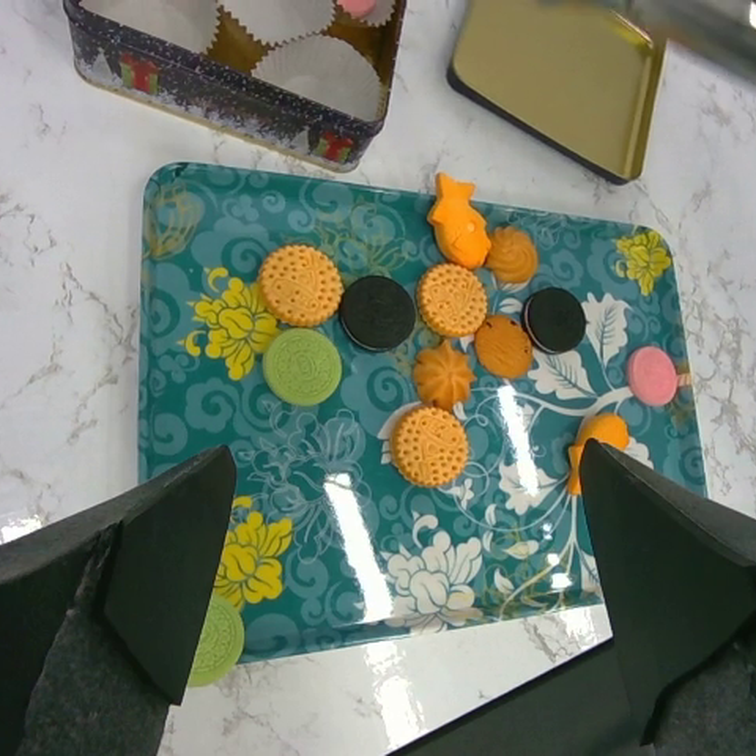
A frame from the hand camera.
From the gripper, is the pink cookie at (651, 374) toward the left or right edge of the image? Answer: Right
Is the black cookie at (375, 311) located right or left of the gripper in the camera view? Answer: Left
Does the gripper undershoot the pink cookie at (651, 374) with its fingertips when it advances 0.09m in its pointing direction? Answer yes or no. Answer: Yes
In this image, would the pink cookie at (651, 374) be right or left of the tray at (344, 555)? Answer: Right
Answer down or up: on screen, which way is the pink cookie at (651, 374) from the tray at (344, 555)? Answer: Up
